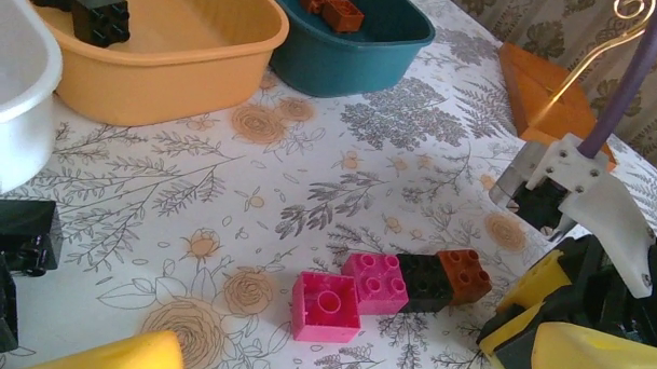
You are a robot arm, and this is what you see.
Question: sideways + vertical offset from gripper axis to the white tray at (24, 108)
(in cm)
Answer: left 14.1cm, then up 2.8cm

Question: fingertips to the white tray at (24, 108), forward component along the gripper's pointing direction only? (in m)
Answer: 0.106m

